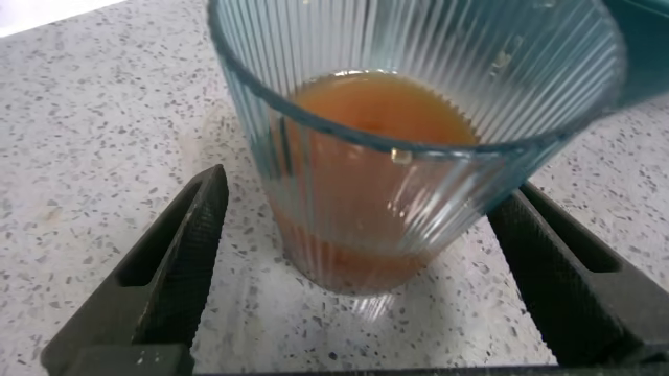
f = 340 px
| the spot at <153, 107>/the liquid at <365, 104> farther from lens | spot at <153, 107> |
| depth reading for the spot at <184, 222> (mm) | 88 |
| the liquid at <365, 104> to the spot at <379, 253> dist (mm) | 55 |
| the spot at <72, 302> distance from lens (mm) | 133 |
